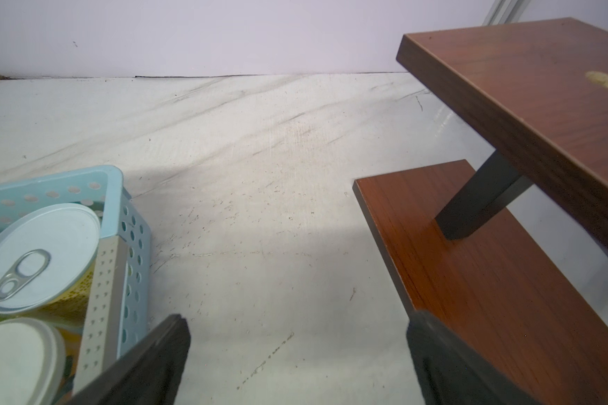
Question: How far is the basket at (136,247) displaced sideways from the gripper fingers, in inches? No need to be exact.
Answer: left by 5

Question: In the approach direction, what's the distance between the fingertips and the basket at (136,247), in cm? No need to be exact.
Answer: 10

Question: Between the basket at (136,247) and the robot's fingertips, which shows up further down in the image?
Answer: the robot's fingertips

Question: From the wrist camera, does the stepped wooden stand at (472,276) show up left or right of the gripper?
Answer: right

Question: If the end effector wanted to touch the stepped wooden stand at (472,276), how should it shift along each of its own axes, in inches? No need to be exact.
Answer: right by 6, then down by 3, then forward by 4

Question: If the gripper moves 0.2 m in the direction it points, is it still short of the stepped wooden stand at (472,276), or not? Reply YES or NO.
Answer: NO

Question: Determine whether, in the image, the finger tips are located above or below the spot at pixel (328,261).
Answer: below

